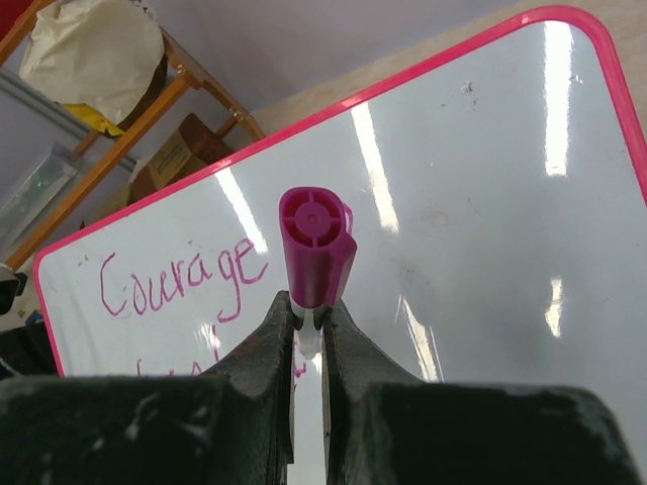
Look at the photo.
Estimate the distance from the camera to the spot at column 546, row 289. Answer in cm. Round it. 16
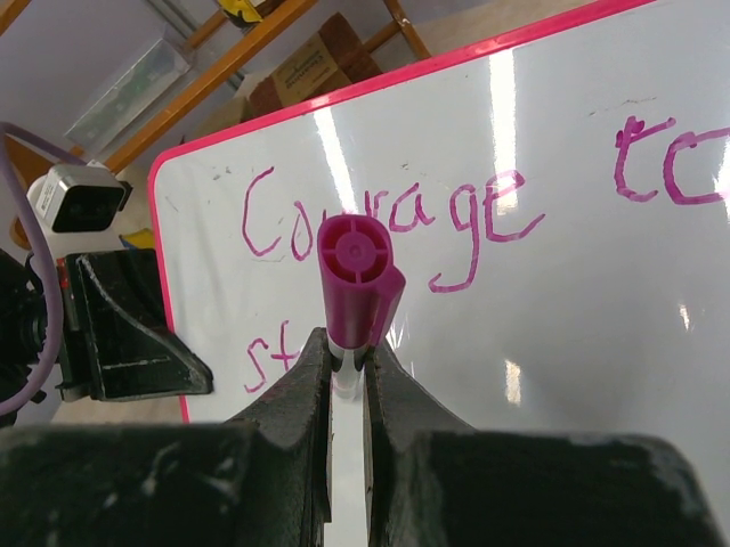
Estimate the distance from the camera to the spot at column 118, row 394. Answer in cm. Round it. 29
